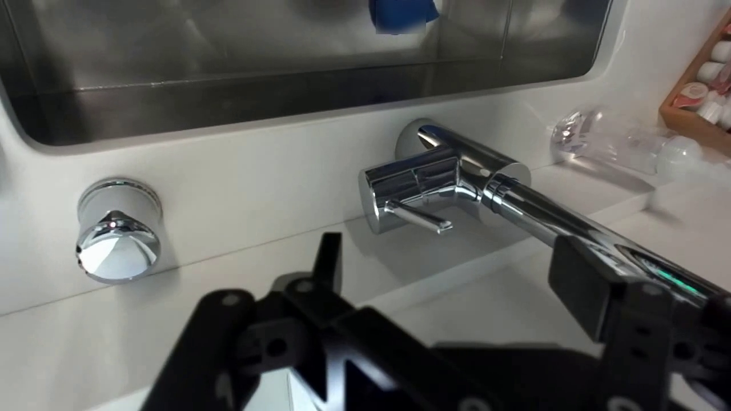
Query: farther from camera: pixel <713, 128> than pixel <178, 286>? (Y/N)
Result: Y.
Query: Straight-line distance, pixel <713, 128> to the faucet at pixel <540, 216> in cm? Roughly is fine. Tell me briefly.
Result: It comes to 47 cm.
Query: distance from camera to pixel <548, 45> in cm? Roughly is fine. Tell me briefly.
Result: It's 58 cm away.
